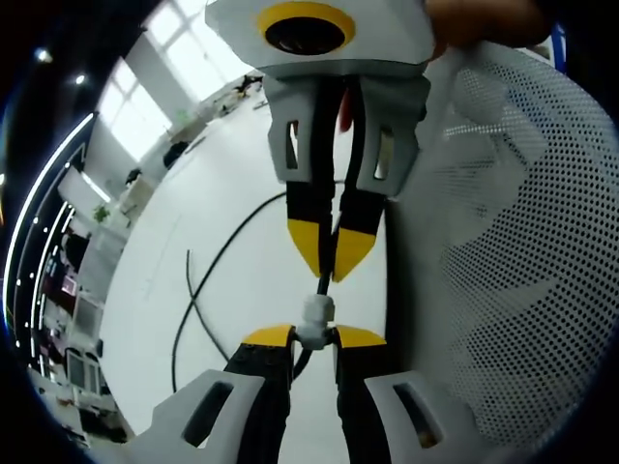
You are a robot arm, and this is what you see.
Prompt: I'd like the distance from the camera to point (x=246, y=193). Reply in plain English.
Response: About 0.426 meters from the camera.

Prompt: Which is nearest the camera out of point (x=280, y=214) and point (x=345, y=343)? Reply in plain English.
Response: That's point (x=345, y=343).

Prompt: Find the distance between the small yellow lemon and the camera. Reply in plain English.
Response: I can't find the small yellow lemon in this picture.

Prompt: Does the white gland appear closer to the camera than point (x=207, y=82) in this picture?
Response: Yep.

